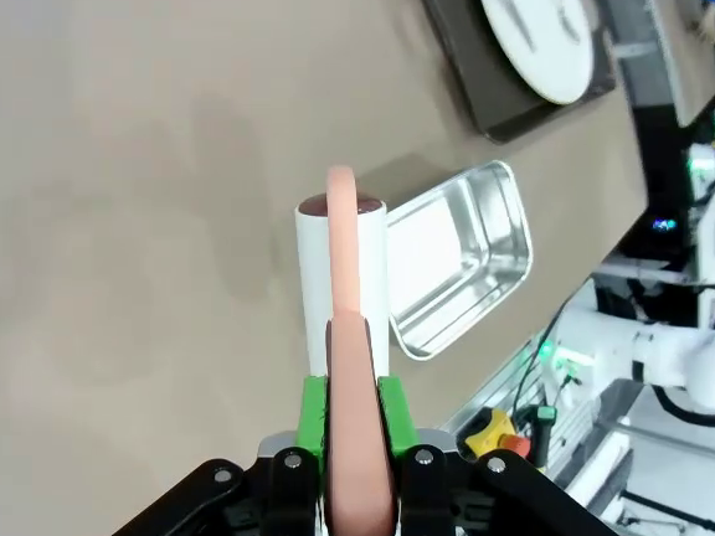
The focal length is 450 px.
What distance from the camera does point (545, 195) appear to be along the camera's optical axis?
53.4 cm

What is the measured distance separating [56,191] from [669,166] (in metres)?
1.750

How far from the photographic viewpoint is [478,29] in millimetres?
447

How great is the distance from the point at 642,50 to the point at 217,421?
1849mm

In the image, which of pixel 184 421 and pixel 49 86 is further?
pixel 184 421

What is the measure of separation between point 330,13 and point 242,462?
1.276ft

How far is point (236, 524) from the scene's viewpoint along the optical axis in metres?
0.101

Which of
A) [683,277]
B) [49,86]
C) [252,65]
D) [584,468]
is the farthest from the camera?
[683,277]

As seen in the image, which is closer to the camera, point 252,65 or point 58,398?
point 58,398

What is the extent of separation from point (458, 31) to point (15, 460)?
562 millimetres

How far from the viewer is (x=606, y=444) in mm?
955

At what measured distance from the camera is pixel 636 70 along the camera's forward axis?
212.0 cm

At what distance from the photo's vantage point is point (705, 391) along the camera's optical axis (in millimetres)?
532

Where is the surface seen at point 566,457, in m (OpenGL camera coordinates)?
(0.499, -0.445, -0.927)

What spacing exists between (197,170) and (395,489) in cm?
26.4

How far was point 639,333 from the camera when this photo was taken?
687mm

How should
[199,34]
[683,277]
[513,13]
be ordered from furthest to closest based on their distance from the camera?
1. [683,277]
2. [513,13]
3. [199,34]

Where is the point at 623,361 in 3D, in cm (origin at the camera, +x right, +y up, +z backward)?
(47.7, -16.3, -69.9)

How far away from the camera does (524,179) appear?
0.507 metres

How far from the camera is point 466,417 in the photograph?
70.1cm

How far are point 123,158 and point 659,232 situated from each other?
2.682 m

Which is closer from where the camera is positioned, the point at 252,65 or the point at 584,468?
the point at 252,65

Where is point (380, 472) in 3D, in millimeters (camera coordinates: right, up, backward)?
(6, -55, -113)
